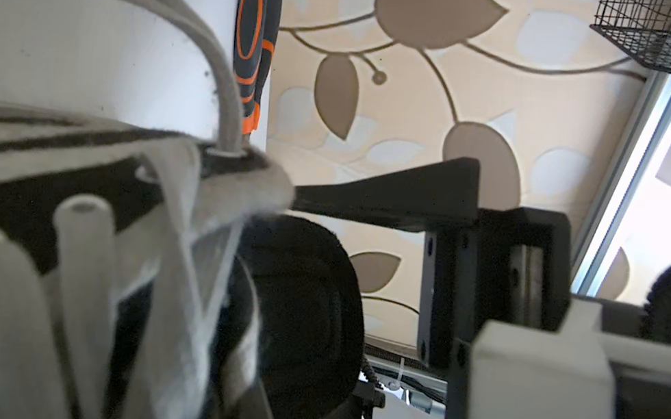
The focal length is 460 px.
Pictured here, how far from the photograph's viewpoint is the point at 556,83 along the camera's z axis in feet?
1.849

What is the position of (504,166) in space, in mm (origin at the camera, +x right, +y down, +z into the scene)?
(198, -54, 625)

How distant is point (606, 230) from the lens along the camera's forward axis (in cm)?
63.2

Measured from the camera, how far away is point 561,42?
1.766ft

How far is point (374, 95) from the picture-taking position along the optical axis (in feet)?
1.932

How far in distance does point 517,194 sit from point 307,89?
0.946 ft

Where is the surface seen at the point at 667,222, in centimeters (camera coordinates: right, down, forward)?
(36.3, 0.5, 62.9)

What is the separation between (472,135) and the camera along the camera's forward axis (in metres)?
0.606

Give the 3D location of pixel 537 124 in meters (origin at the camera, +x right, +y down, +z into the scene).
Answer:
(0.224, -0.097, 0.591)

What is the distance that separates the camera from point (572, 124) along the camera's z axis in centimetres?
58.7

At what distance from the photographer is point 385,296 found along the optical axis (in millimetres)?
766

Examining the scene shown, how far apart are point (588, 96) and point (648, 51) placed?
2.70 inches

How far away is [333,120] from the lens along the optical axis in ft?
2.009

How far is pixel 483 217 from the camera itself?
7.78 inches
